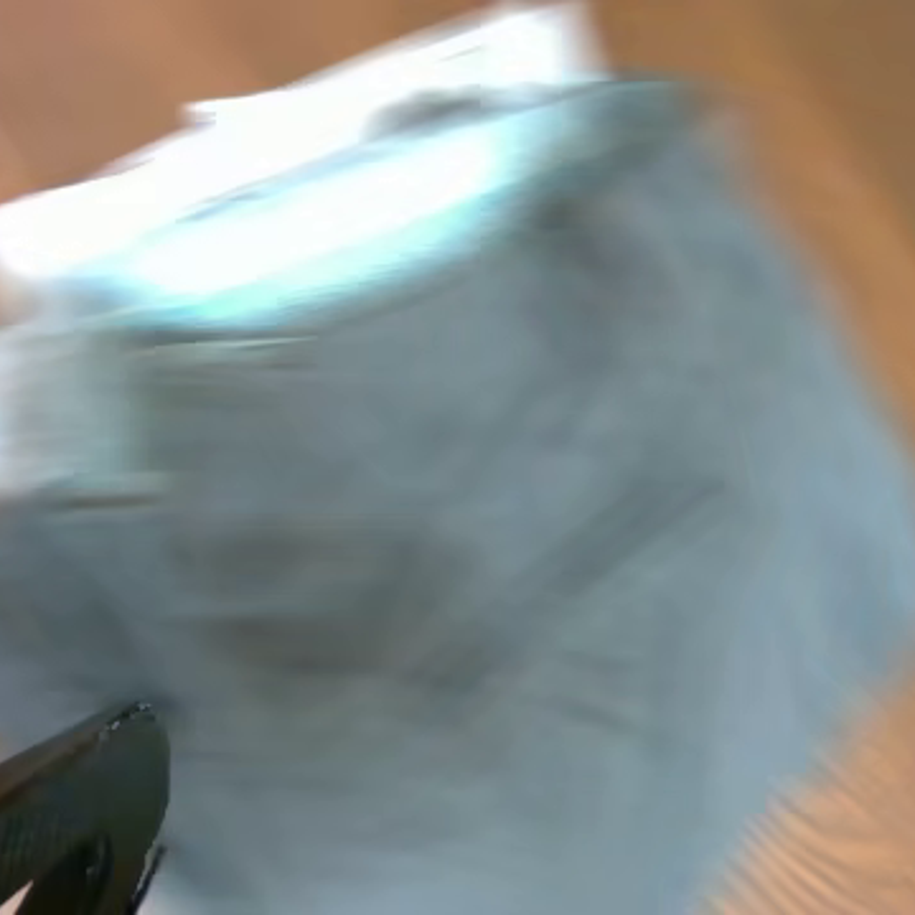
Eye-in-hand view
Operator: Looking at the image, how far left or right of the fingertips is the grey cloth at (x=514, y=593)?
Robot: left by 19 mm
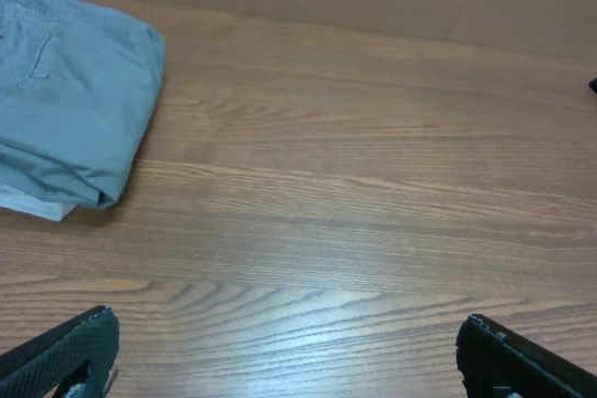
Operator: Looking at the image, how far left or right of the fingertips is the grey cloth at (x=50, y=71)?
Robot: left by 261 mm
